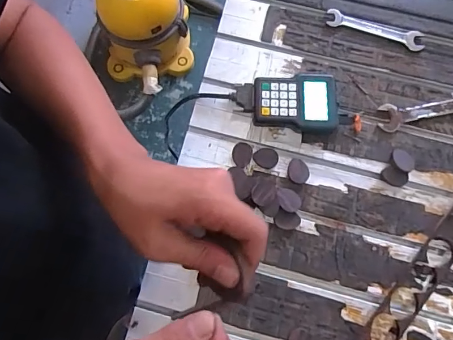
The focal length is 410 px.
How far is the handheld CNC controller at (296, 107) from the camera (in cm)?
74.8
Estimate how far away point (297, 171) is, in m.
0.715
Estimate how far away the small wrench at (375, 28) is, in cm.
81.1
